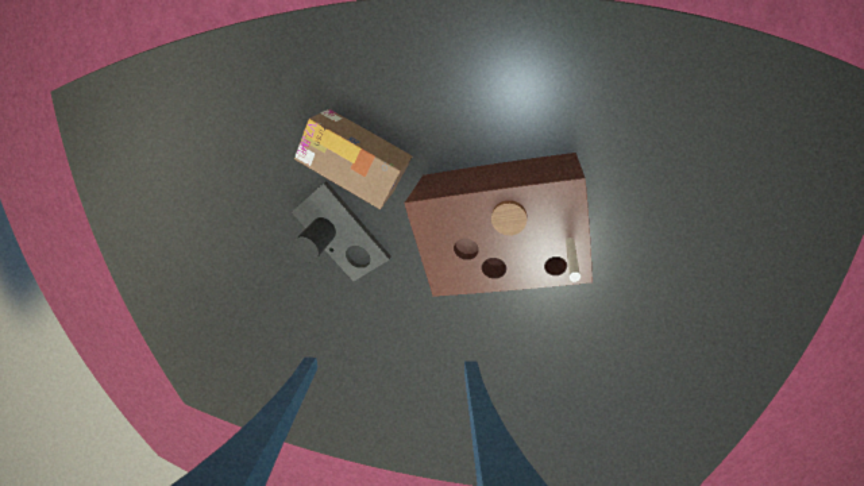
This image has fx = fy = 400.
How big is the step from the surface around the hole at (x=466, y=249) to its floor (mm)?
11
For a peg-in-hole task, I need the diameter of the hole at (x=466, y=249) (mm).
24
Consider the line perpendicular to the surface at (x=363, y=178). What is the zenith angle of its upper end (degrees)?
0
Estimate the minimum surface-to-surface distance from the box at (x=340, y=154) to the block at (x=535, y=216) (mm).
19
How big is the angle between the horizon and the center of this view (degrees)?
57
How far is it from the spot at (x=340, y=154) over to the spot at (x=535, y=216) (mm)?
193
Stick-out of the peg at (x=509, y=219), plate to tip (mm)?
7
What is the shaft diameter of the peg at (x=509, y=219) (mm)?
31
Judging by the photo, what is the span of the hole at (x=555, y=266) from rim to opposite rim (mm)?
22
